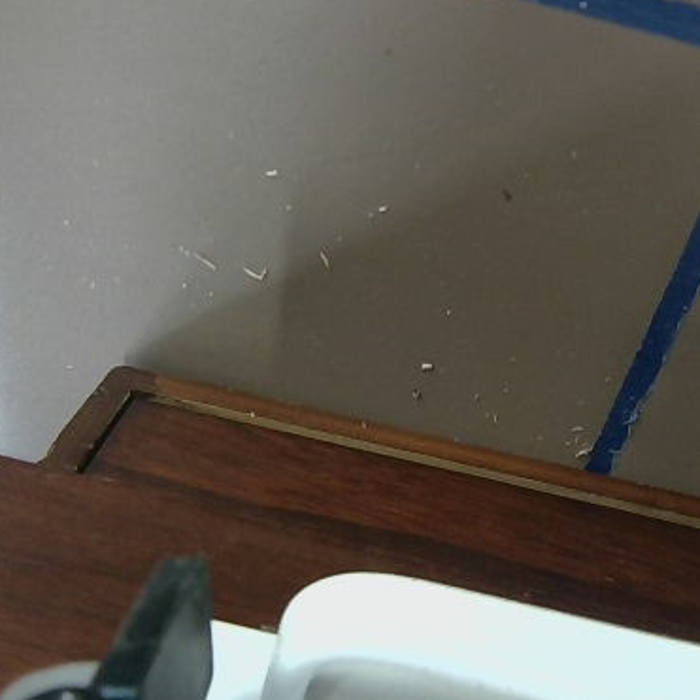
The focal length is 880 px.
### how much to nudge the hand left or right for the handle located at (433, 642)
0.007 metres left

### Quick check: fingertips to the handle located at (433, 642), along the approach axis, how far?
Approx. 0.005 metres

